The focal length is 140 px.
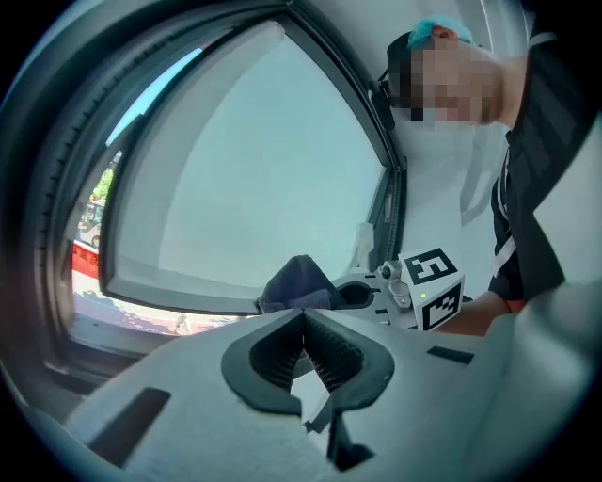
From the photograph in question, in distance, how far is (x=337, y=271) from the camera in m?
0.608

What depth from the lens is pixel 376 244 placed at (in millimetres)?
620

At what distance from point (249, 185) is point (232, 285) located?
9.55 inches

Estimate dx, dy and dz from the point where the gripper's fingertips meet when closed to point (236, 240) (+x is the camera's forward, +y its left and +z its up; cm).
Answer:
(19.8, 15.5, 5.1)

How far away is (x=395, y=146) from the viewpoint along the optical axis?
0.501m

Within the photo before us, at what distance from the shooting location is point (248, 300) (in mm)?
349

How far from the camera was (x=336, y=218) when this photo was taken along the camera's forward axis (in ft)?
1.694

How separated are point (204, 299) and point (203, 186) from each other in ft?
0.794

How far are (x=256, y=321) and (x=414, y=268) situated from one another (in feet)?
0.574

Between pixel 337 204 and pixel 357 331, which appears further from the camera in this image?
pixel 337 204

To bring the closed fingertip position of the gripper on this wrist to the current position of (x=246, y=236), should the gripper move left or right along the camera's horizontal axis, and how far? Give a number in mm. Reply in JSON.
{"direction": "left", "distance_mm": 135}

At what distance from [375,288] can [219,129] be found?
0.393m

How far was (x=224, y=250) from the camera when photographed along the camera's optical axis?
29.5 centimetres

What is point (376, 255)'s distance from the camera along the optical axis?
607mm

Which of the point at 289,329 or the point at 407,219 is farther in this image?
the point at 407,219

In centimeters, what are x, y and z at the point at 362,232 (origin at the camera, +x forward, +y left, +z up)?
(61.8, -28.1, 3.4)

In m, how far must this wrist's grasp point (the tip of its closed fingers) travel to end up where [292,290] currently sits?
0.048

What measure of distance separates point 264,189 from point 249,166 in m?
0.064

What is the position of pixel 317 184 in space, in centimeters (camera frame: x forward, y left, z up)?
(41.9, -5.1, 17.1)

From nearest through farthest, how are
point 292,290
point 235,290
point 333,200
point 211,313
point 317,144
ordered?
point 292,290 → point 211,313 → point 235,290 → point 317,144 → point 333,200

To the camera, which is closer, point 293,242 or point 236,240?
point 236,240

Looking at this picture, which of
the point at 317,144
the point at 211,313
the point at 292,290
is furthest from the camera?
the point at 317,144

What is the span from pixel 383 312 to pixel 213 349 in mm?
174

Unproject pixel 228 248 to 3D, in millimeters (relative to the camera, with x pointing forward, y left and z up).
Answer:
(300, 164, -19)

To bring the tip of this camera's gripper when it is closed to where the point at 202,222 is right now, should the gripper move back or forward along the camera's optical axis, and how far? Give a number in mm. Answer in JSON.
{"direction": "forward", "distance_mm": 143}

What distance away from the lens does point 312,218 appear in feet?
1.450

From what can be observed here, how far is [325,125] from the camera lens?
379 millimetres
